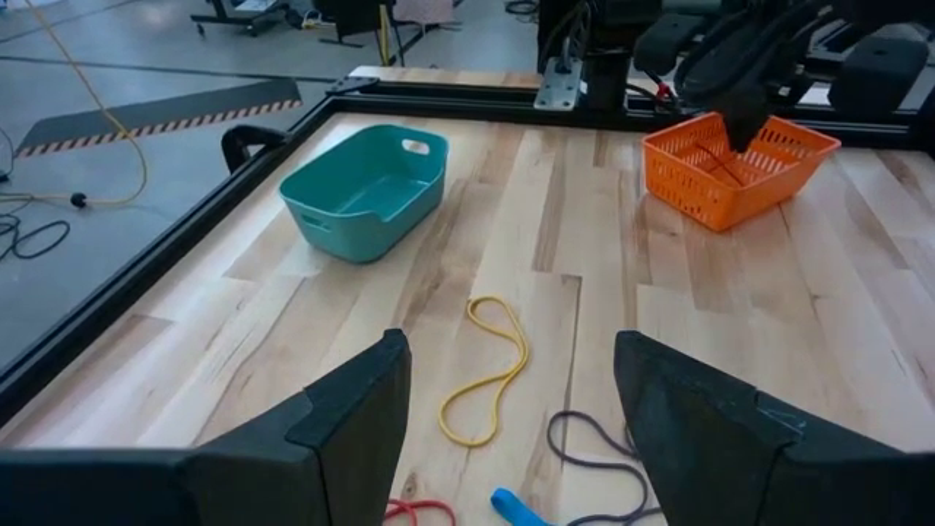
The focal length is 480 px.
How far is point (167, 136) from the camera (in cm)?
266.5
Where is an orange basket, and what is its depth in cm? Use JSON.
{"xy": [722, 184], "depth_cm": 39.9}
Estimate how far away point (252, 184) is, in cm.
51.7
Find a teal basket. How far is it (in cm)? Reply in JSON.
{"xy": [361, 195], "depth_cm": 49.9}
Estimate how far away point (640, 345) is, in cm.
9.6
